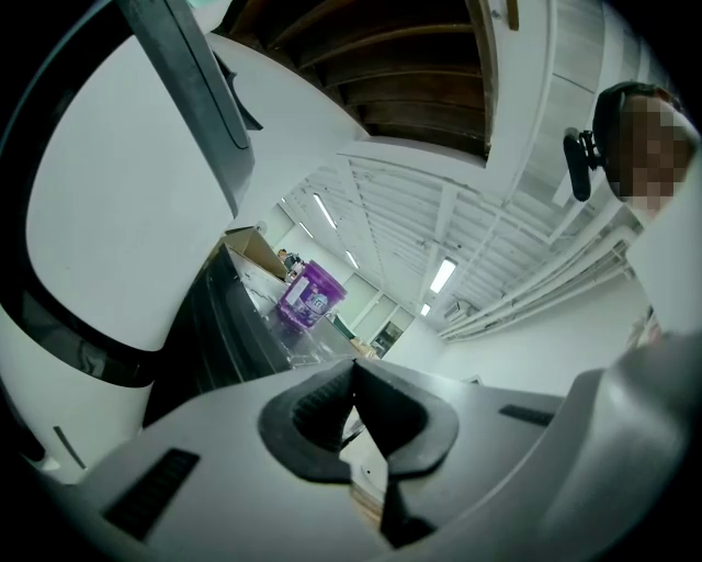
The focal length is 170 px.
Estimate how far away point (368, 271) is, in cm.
508.1
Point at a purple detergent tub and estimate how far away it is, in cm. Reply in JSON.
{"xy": [309, 293], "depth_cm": 45.0}
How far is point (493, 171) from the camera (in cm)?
87.3
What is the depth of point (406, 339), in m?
4.635
